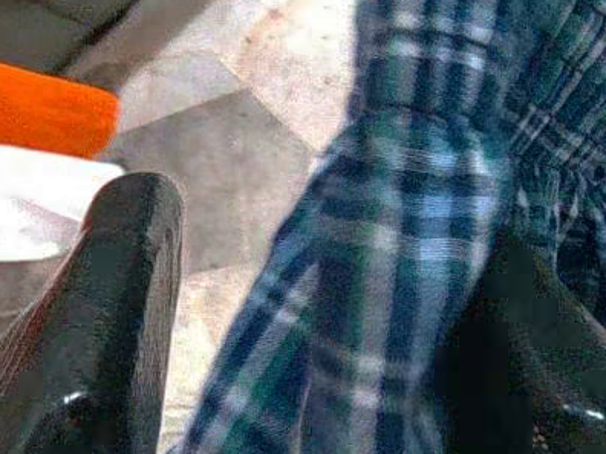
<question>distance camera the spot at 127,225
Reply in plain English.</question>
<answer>The depth of the spot at 127,225 is 77 mm.</answer>
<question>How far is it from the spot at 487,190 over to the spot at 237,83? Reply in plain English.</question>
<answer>The direct distance between the spot at 487,190 and the spot at 237,83 works out to 913 mm.</answer>
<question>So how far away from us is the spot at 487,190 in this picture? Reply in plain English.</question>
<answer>From where the picture was taken, the spot at 487,190 is about 74 mm away.</answer>
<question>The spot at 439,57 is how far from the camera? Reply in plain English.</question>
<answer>The picture puts the spot at 439,57 at a depth of 79 mm.</answer>
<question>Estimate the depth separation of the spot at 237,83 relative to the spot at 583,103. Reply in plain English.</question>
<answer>The depth of the spot at 237,83 exceeds that of the spot at 583,103 by 827 mm.</answer>
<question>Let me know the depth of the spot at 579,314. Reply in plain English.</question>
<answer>Seen from the camera, the spot at 579,314 lies at a depth of 67 mm.</answer>
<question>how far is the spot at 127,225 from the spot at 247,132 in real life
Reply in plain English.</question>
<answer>Measured point to point, the spot at 247,132 and the spot at 127,225 are 864 mm apart.</answer>
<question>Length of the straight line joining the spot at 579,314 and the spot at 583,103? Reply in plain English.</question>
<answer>In the real scene, the spot at 579,314 and the spot at 583,103 are separated by 71 mm, point to point.</answer>
